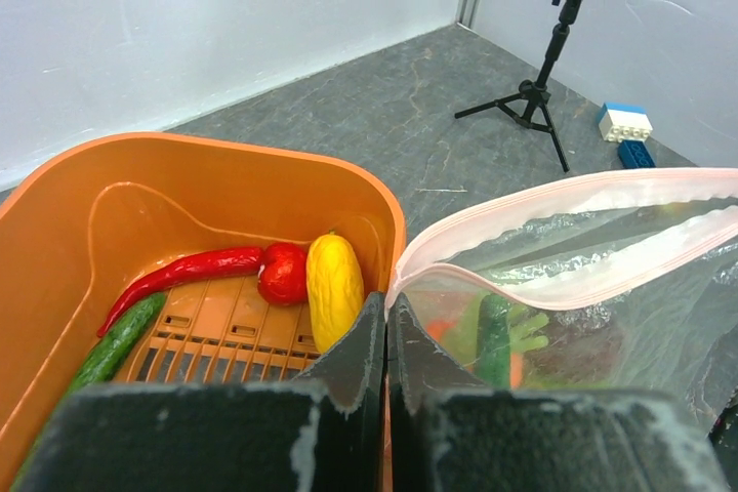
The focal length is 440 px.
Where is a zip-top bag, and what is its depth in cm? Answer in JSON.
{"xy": [580, 286], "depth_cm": 15.9}
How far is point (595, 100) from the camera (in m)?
0.784
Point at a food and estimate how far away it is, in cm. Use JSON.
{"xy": [336, 299], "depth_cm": 37.0}
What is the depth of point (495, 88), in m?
0.751
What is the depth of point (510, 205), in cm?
15.3
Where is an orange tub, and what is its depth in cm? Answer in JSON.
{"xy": [142, 199], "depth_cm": 38.7}
